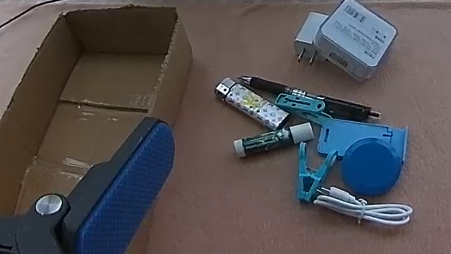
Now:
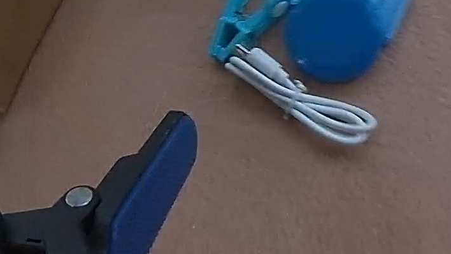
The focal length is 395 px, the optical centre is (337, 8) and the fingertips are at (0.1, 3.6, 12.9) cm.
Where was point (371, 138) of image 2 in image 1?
[412, 219]
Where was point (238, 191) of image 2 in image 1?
out of view
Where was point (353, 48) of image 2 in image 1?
[387, 173]
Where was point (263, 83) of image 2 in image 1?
[343, 205]
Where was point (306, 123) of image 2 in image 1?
[373, 220]
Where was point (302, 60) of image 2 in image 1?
[357, 188]
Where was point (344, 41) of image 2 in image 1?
[379, 170]
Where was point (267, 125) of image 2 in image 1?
[348, 230]
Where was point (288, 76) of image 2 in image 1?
[355, 198]
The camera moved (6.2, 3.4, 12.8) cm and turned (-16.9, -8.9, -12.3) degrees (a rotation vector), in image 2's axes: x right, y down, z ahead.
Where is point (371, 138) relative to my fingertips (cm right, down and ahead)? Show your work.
Match in image 1: (412, 219)
Lens distortion: large, but it mostly cancels out here
Corrected for the turn = (412, 219) rotated by (16.9, 8.9, 12.3) degrees = (434, 107)
Disparity in x = 434 − 371 = 63 px
Pixels from centre = 434 − 337 = 97 px
Depth = (focal length × move right − pixels from centre × move ahead) ÷ disparity = (395 × 6.2 − 97 × 12.8) ÷ 63 = (2449 − 1241.6) ÷ 63 = 1207.4 ÷ 63 = 19.2 cm
Right of the camera ≈ 1.7 cm
Down from the camera ≈ 6.6 cm
Offset = (right, down, depth) − fingertips = (1.7, 6.6, 19.2) − (0.1, 3.6, 12.9) = (1.6, 3.0, 6.3) cm
Between the fingers? no
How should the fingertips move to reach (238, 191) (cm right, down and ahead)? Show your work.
Match in image 1: out of view, so can't triangulate
Depth ≈ 17.2 cm
Right of the camera ≈ -4.8 cm
Down from the camera ≈ 8.8 cm
Offset = (right, down, depth) − fingertips = (-4.8, 8.8, 17.2) − (0.1, 3.6, 12.9) = (-4.9, 5.2, 4.3) cm
Between the fingers? no
